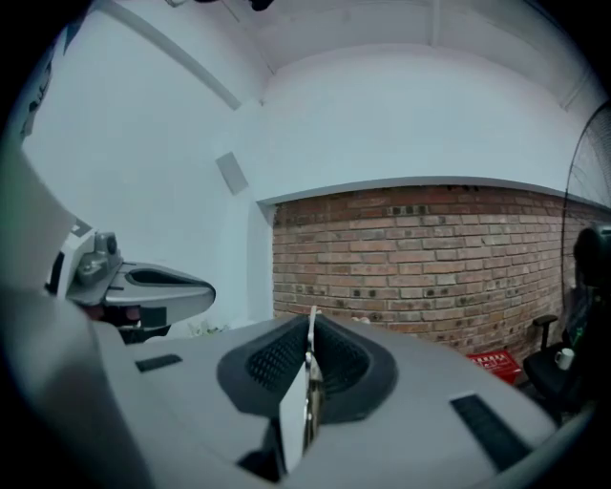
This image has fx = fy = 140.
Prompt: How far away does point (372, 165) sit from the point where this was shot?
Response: ~58.7 centimeters

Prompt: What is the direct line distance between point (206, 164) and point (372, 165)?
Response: ~87.9 centimeters

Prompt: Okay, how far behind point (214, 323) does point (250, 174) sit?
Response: ~15.2 centimeters

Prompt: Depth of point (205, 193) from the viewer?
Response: ~66.0 centimeters

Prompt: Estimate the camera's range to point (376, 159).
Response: ~58.2 centimeters

